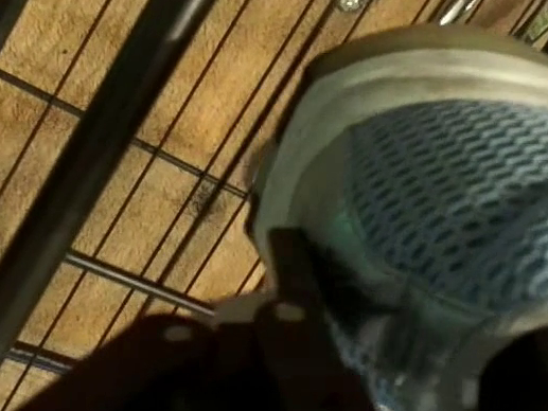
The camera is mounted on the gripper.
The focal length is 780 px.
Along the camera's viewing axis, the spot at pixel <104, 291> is 573 mm out.
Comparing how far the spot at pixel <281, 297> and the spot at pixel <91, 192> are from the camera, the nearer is the spot at pixel <281, 297>.
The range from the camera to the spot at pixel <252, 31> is 530 mm.
